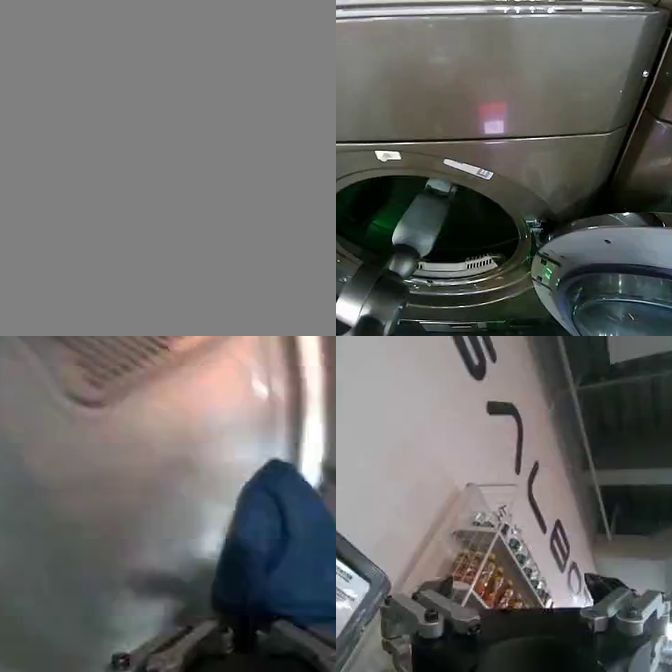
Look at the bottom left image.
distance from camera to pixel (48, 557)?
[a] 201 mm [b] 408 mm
a
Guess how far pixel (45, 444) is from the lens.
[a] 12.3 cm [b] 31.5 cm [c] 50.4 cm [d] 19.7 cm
d
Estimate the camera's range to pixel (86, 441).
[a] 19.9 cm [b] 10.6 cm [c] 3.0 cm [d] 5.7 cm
a
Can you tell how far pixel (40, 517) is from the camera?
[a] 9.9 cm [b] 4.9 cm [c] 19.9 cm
c
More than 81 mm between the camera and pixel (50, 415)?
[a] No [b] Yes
b
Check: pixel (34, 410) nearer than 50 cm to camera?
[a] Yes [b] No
a
